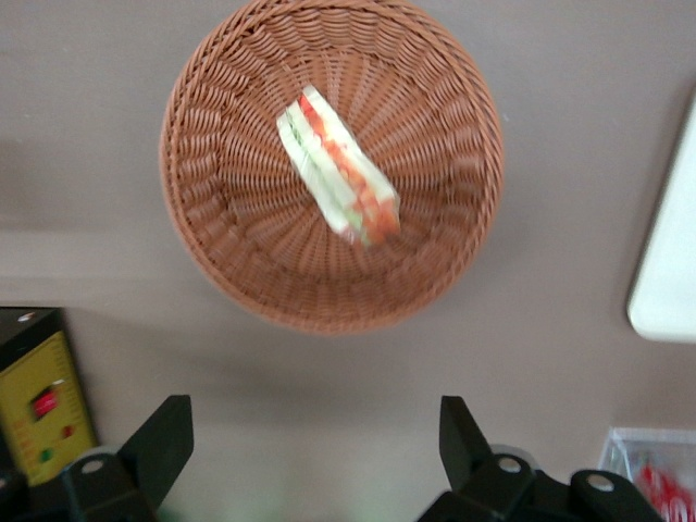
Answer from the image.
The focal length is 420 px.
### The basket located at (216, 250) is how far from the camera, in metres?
0.401 metres

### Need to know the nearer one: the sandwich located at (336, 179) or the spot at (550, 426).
the sandwich located at (336, 179)

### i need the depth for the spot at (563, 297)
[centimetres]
44.8 centimetres

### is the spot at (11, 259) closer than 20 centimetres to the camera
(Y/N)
N

